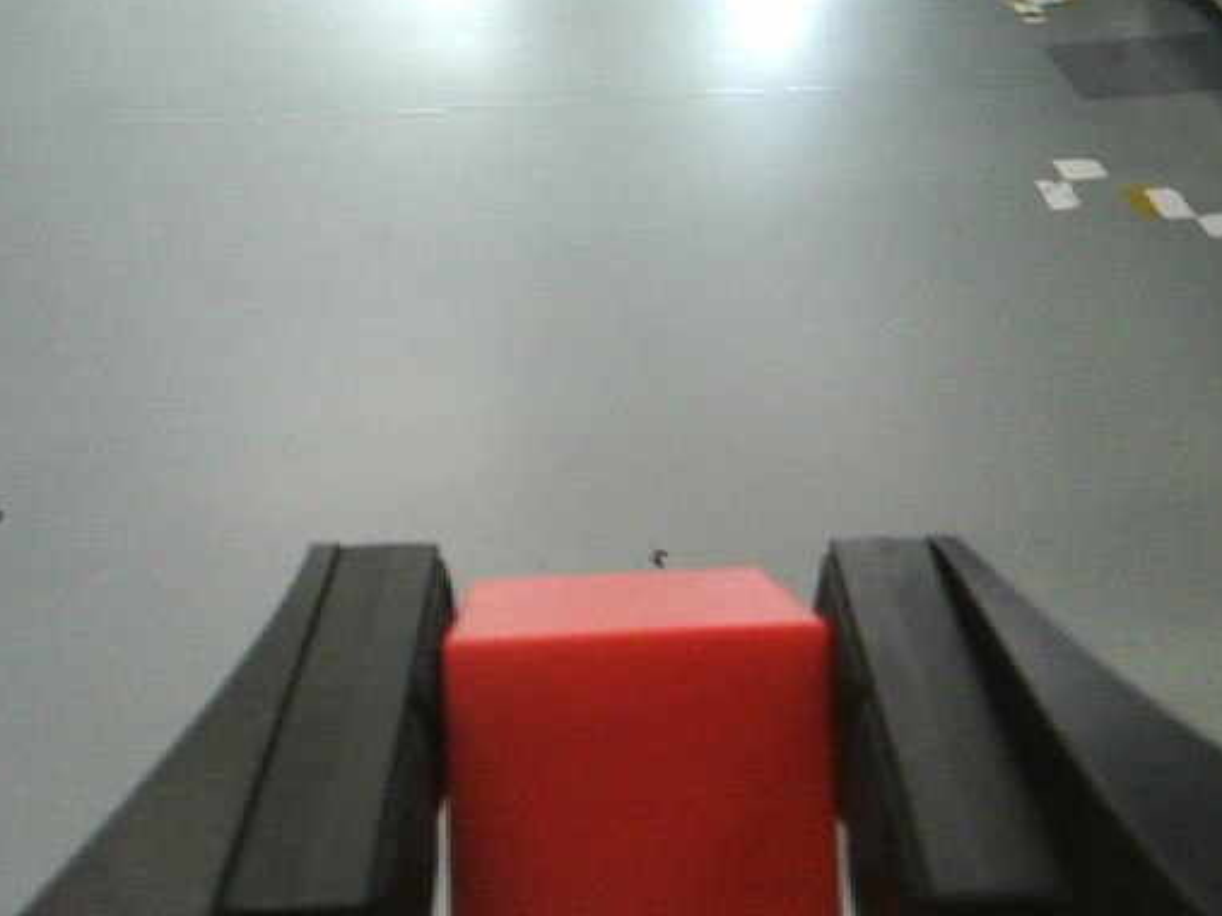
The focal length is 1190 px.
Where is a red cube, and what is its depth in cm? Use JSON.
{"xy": [642, 736], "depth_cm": 10.6}
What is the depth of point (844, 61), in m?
2.054
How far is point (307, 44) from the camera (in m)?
2.075
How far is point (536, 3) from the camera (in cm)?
218.7
